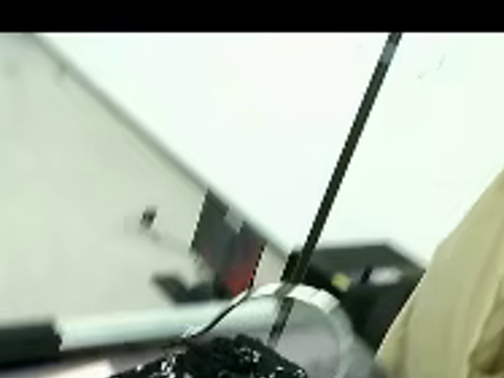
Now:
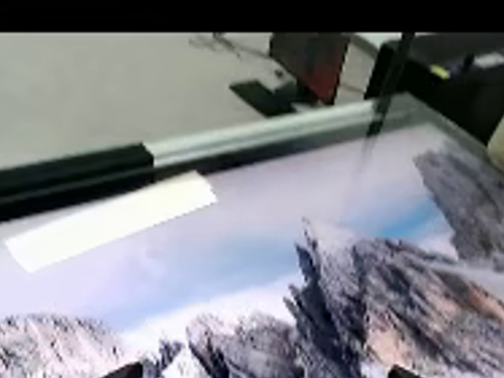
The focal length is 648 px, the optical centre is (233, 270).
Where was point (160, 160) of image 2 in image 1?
[70, 334]
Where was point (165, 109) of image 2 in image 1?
[86, 292]
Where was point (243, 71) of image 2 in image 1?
[166, 263]
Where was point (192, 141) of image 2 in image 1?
[103, 319]
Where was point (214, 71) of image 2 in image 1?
[137, 262]
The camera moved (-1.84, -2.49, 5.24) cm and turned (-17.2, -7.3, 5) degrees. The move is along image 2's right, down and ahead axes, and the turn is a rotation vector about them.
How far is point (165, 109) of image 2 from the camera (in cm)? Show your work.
Match in image 1: (86, 292)
Lens distortion: small
With the camera's turn undone = (86, 292) rotated by (17.2, 7.3, -5) degrees = (162, 104)
Disparity in y = 104 − 109 = -5 px, too small to triangulate
Depth ≈ 188.3 cm
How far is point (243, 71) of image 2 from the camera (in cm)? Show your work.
Match in image 1: (166, 263)
Lens distortion: small
With the camera's turn undone = (166, 263) rotated by (17.2, 7.3, -5) degrees = (239, 65)
Disparity in y = 65 − 71 = -6 px, too small to triangulate
Depth ≈ 212.2 cm
